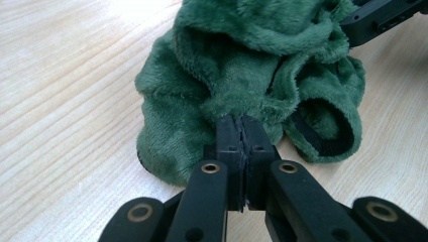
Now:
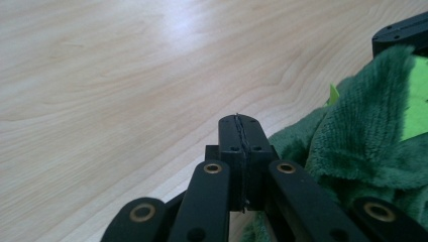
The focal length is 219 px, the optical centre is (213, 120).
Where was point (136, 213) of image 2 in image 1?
on the gripper
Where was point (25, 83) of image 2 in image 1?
out of view
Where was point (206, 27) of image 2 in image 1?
out of view
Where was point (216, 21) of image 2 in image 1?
out of view
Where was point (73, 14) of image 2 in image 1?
out of view
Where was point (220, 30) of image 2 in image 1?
out of view
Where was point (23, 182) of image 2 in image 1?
out of view
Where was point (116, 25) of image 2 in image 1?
out of view
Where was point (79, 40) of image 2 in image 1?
out of view
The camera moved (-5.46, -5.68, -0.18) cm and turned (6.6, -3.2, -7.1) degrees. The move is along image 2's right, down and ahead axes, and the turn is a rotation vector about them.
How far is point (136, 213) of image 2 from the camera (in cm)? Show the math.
Same point in image 1: it moves with the camera, so can't triangulate
Estimated depth ≈ 5.8 cm
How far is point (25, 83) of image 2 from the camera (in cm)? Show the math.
Same point in image 1: out of view, so can't triangulate
Estimated depth ≈ 19.8 cm
